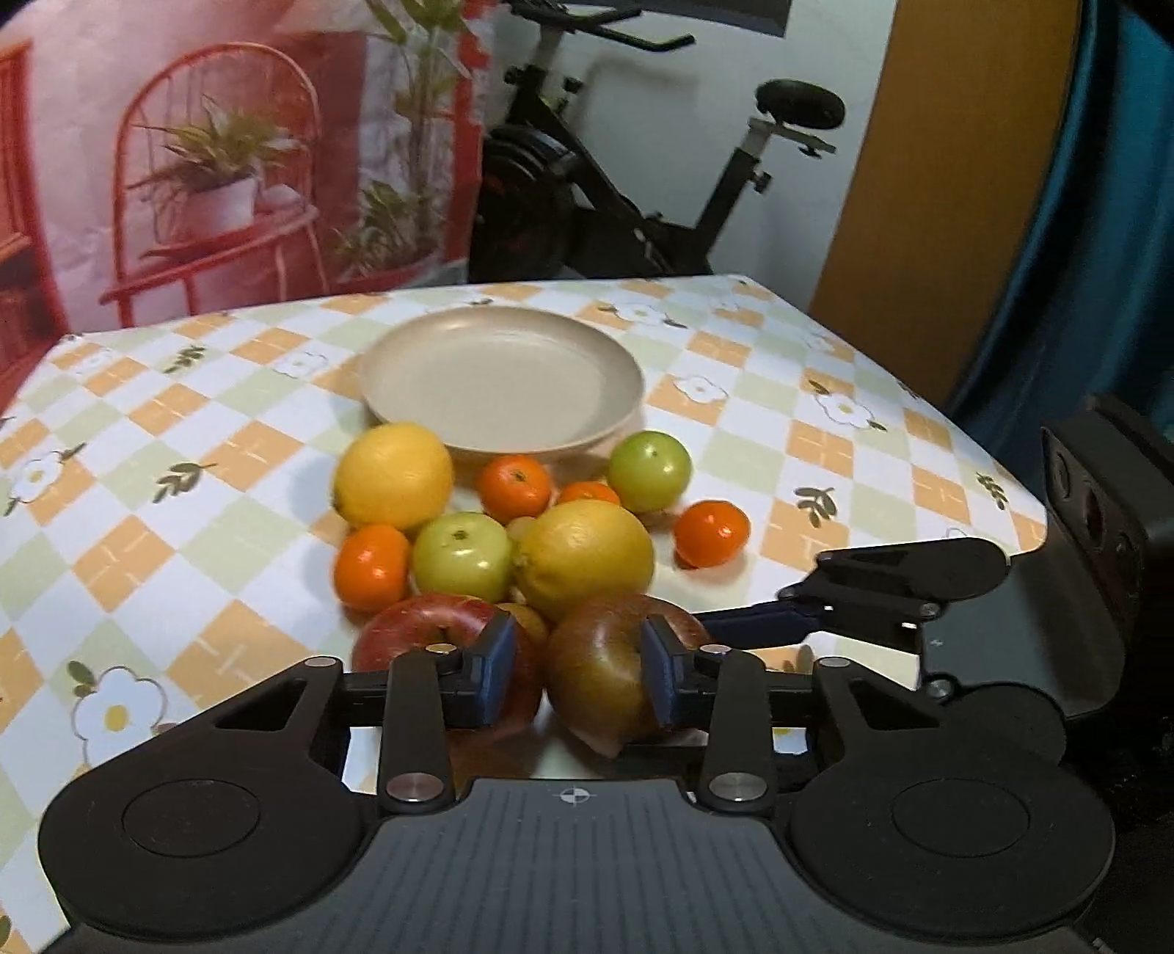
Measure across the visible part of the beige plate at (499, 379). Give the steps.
Real size ≈ 19.7 cm
Edge pixels: (359, 379), (642, 379)
Apparent size = 642 - 359 = 283 px
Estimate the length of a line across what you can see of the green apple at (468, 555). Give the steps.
Real size ≈ 4.3 cm
Edge pixels: (413, 548), (511, 561)
Apparent size = sqrt((511 - 413)^2 + (561 - 548)^2) = 99 px
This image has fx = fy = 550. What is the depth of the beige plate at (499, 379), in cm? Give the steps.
Distance = focal length * real size / apparent size = 550 * 19.7 / 283 = 38.3 cm
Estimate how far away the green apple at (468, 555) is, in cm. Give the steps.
Distance = focal length * real size / apparent size = 550 * 4.3 / 99 = 23.9 cm
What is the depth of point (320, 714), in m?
0.076
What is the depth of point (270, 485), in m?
0.293
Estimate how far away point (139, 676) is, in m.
0.188
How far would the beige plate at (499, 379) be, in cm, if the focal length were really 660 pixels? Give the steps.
Distance = focal length * real size / apparent size = 660 * 19.7 / 283 = 45.9 cm
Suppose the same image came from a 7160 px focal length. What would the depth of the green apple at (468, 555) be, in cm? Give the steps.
Distance = focal length * real size / apparent size = 7160 * 4.3 / 99 = 311.0 cm
